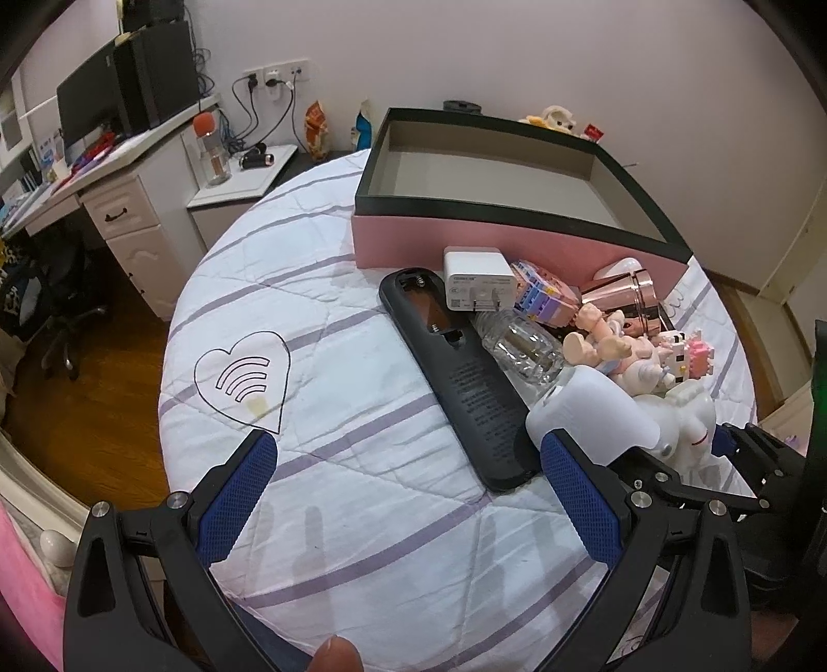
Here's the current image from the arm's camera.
If you walked around to the far side and faced the camera, would the white charger be on your right or left relative to the copper cup?
Options: right | left
right
Looking through the camera, which side of the copper cup does the white charger not sit on, left or right?
Options: right | left
right
